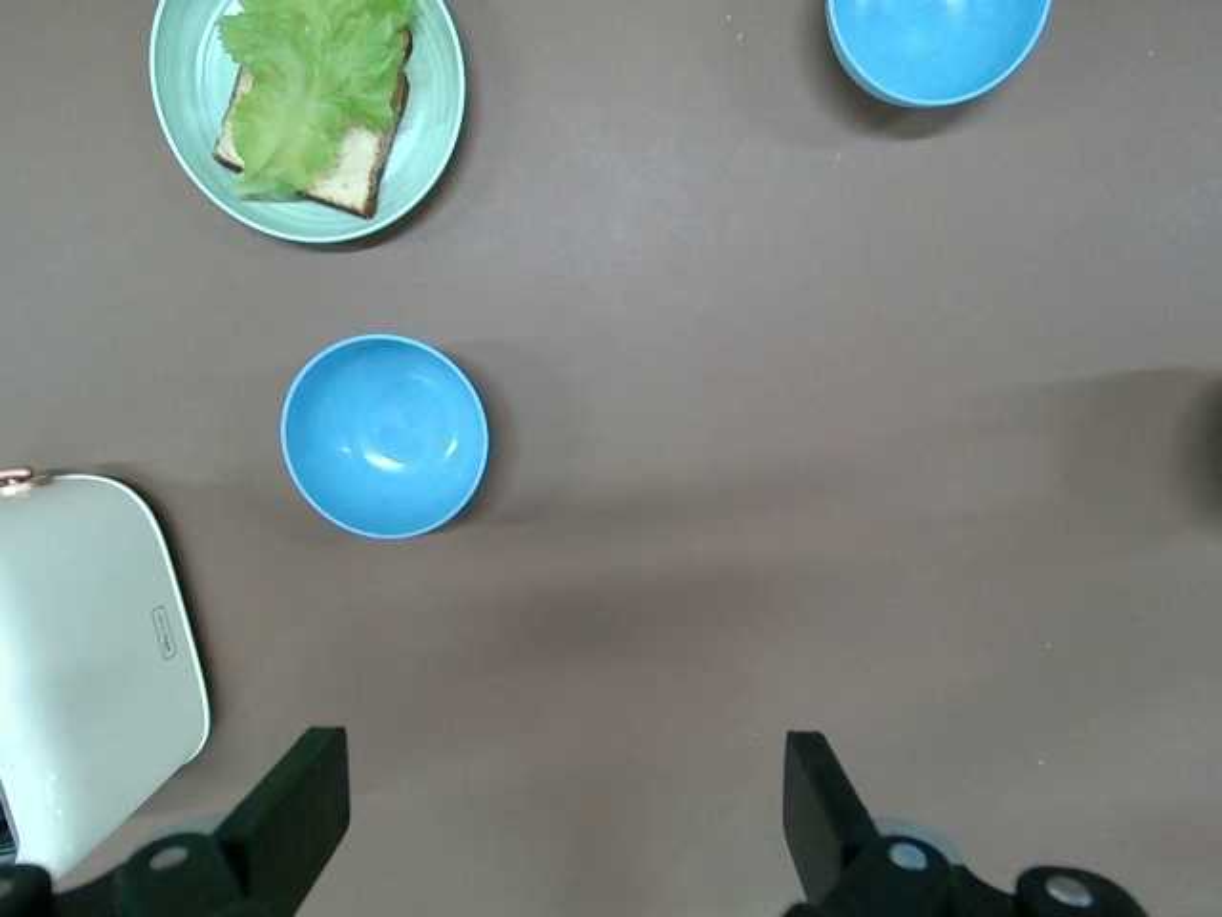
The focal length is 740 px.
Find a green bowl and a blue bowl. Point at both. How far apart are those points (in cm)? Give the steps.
Green bowl: at (193, 75), depth ≈ 47.9 cm
Blue bowl: at (384, 425), depth ≈ 51.7 cm
Gap across the image ≈ 25.3 cm
Depth gap = 51.7 - 47.9 = 3.8 cm
Straight-line distance = √(gap across the image² + depth gap²) = √(25.3² + 3.8²) = 25.6 cm
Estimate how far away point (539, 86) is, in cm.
49.3
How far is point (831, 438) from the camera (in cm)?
53.5
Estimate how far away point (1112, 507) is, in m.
0.545
